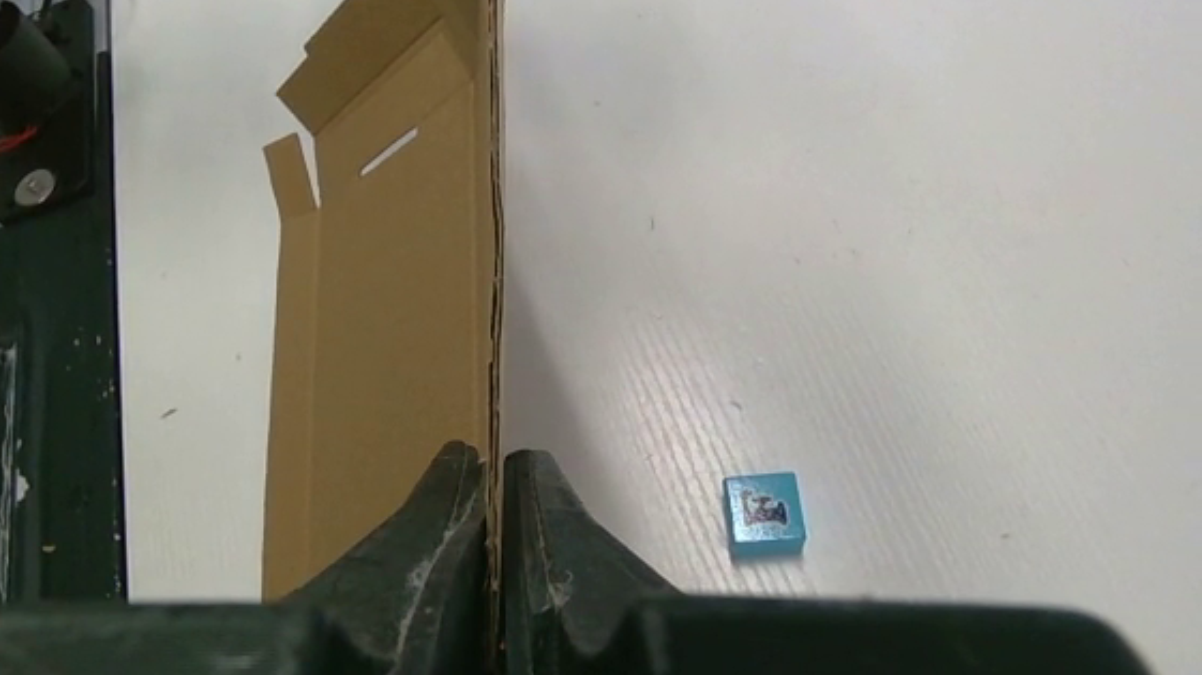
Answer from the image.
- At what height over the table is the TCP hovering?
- 22.0 cm
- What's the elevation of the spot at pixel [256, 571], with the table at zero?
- 0.0 cm
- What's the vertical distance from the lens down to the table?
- 35.8 cm
